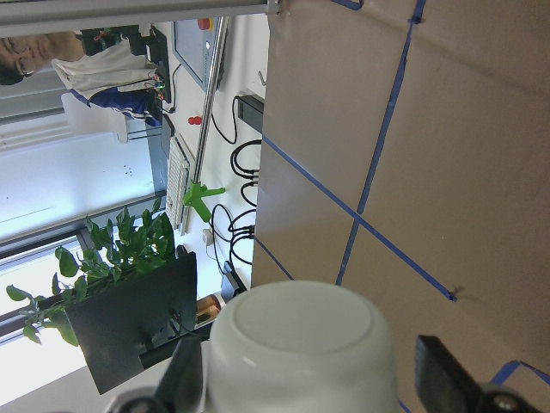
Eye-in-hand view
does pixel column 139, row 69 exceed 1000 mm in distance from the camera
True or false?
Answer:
True
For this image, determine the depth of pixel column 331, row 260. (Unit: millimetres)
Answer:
634 mm
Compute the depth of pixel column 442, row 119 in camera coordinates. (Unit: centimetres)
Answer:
39.4 cm
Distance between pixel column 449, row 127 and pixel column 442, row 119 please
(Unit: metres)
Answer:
0.011 m
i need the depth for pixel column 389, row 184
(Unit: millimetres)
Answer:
479 mm
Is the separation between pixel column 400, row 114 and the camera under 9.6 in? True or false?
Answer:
False
